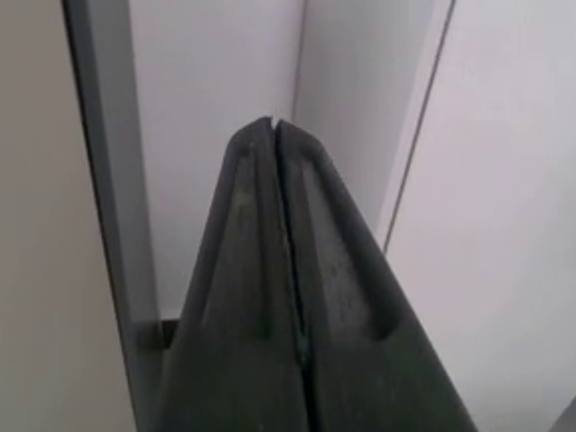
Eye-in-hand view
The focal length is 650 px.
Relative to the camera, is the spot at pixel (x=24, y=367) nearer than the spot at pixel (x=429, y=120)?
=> No.
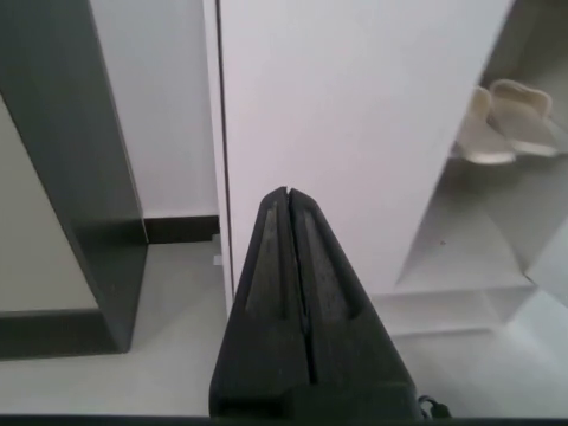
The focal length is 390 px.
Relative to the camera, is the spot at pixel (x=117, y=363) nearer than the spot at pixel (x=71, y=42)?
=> No.
